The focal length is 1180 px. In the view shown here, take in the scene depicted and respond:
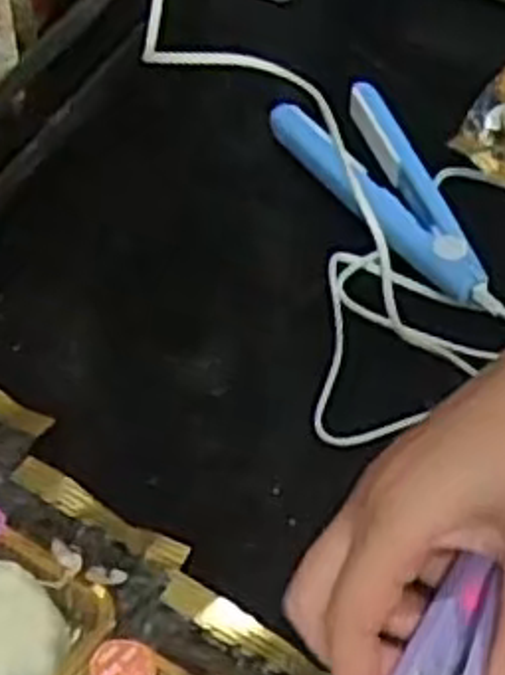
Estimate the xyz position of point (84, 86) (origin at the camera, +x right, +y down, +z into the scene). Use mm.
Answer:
(-89, -133, 664)

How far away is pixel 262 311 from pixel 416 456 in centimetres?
46.1

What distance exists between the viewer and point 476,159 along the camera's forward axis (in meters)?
0.655

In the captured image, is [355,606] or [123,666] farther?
[123,666]

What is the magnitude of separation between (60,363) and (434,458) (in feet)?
1.645

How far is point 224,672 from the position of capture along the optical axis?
0.457 metres

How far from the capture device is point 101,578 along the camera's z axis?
47.1 cm

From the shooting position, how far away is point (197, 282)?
784mm

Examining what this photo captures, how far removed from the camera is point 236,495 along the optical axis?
86.5 centimetres

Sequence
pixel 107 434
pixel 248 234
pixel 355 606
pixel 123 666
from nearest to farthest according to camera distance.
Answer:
pixel 355 606, pixel 123 666, pixel 248 234, pixel 107 434

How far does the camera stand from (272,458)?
860 mm

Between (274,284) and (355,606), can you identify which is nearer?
(355,606)

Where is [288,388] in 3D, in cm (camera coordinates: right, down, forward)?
(2.5, 3.7, 83.9)

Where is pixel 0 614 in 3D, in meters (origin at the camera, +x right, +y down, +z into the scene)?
(-0.097, 0.107, 0.457)

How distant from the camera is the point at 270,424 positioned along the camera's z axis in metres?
0.851

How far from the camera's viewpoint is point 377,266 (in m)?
0.619

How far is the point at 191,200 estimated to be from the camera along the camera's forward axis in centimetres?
73.8

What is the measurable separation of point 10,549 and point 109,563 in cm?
4.0

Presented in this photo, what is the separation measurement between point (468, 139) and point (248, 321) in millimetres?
214

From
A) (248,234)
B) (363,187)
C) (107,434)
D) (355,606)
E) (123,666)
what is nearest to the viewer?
(355,606)

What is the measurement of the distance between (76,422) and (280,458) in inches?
5.81

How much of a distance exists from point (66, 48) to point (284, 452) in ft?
1.107

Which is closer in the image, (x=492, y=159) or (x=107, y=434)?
(x=492, y=159)
